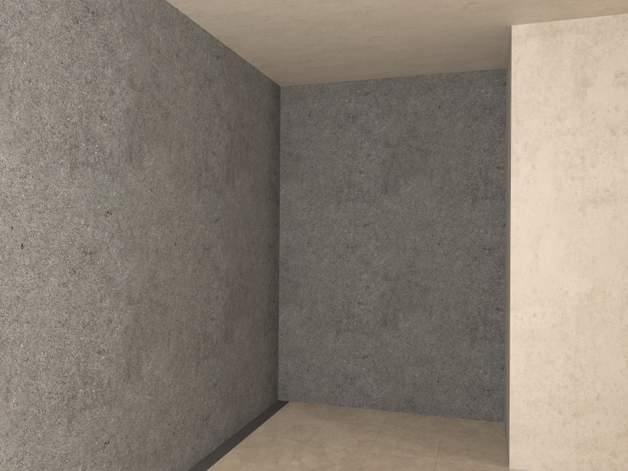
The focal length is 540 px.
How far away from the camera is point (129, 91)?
8.18 feet

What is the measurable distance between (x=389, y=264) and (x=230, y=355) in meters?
1.36

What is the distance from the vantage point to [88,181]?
2243mm

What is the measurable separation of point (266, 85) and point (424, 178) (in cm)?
137

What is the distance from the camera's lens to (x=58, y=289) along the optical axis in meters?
2.09

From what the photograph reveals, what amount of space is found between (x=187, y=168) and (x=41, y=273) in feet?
3.79

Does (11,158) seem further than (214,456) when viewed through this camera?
No

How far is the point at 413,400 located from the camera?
4.01m

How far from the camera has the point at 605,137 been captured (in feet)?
9.60

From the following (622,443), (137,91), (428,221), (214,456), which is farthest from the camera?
(428,221)

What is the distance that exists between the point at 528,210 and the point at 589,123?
1.83 ft

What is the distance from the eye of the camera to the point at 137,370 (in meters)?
2.56

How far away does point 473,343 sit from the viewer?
12.8 feet

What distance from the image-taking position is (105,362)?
2346mm

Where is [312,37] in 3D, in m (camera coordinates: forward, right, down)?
(3.28, -0.01, -1.19)

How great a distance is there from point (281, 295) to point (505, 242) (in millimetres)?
1735

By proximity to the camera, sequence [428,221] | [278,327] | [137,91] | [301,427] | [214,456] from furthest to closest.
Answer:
[278,327] → [428,221] → [301,427] → [214,456] → [137,91]

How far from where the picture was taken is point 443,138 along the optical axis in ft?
13.0

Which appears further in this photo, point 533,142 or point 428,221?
point 428,221

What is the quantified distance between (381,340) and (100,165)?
8.26 ft

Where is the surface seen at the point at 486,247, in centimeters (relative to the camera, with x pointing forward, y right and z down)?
(387, 122, 9)

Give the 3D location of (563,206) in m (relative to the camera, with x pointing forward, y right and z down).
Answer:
(2.99, 1.37, -0.16)

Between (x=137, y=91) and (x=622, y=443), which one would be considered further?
(x=622, y=443)
